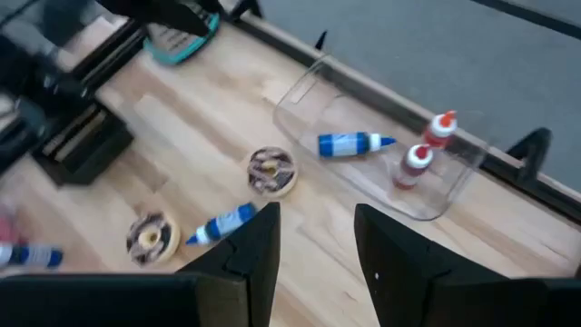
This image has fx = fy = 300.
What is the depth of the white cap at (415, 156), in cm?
35.8
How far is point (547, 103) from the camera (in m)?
1.40
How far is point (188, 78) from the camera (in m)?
0.61
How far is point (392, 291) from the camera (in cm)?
7.5
